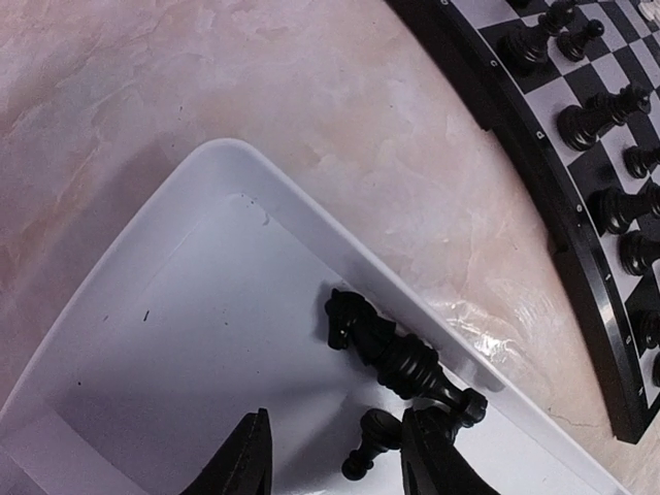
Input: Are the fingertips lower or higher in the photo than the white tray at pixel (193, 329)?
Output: lower
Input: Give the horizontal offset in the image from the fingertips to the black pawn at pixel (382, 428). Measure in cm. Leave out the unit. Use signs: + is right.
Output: 1.4
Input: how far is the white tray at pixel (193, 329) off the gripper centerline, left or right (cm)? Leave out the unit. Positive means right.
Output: -4.2
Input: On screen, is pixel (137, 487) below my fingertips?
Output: yes
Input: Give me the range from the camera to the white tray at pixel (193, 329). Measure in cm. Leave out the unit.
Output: 10.1
